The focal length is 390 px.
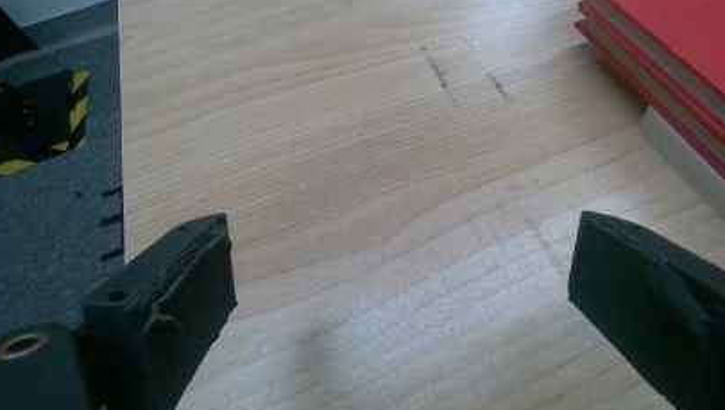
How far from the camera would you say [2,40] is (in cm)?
103.7

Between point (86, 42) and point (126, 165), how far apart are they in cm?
146.8

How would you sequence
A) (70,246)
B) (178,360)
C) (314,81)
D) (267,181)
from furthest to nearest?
(70,246)
(314,81)
(267,181)
(178,360)

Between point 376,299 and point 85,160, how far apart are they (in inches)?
46.34

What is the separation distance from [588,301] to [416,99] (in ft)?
0.369

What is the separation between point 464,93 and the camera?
0.171 metres

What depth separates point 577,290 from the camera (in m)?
0.092

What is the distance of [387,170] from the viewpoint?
0.156m

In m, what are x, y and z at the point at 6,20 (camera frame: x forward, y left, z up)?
(1.001, 0.922, 0.477)

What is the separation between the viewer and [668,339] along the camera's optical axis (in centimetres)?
6.7

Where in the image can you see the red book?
(668, 54)

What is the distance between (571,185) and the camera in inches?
5.61

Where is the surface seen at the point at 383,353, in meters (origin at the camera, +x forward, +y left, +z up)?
(0.122, -0.007, -0.047)

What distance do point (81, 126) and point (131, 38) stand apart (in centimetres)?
109.6

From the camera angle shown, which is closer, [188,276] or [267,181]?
[188,276]

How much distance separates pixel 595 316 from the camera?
0.284 feet

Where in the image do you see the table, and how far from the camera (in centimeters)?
[357, 172], 15.8 centimeters

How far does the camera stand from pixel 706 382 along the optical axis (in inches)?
2.37

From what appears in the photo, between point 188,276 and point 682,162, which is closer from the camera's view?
point 188,276
